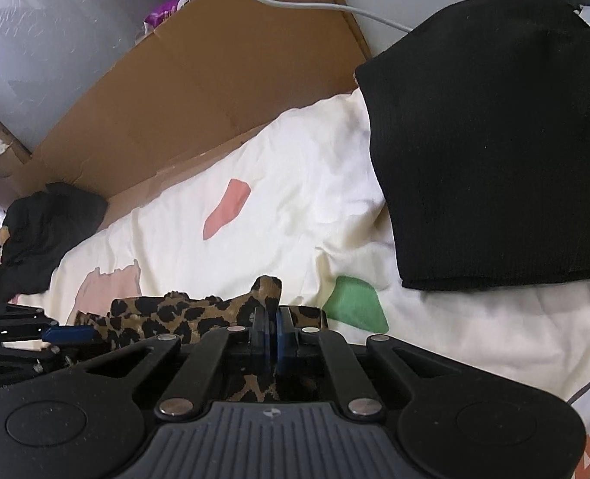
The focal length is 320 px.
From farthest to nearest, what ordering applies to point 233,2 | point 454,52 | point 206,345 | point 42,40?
point 42,40
point 233,2
point 454,52
point 206,345

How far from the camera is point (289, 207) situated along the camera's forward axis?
30.0 cm

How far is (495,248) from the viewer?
0.485 feet

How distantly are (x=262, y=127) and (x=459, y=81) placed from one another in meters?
0.32

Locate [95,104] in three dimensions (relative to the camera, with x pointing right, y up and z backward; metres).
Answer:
(-0.340, 0.235, -0.444)

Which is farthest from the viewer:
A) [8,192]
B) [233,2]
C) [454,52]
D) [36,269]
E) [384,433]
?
[8,192]

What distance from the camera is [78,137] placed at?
51.0cm

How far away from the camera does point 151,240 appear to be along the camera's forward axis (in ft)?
1.29

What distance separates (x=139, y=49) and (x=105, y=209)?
38.8 centimetres

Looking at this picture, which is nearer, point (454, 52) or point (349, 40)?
point (454, 52)

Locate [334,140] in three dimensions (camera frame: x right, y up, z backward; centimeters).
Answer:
(4.0, 9.8, -31.0)

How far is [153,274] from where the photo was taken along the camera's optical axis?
352 millimetres

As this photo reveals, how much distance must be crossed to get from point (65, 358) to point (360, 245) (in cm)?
23.6

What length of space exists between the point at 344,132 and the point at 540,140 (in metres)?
0.20

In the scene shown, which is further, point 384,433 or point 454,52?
point 454,52

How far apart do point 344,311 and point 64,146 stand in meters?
0.65

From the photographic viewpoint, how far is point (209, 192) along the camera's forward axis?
386 mm

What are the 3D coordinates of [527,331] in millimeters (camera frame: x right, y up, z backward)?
(137, -53, -148)

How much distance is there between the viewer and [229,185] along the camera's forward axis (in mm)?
371

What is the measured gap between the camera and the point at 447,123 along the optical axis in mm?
169

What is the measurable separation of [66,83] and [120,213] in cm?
29.4

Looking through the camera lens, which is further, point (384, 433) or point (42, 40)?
point (42, 40)

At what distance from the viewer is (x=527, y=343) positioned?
144 mm
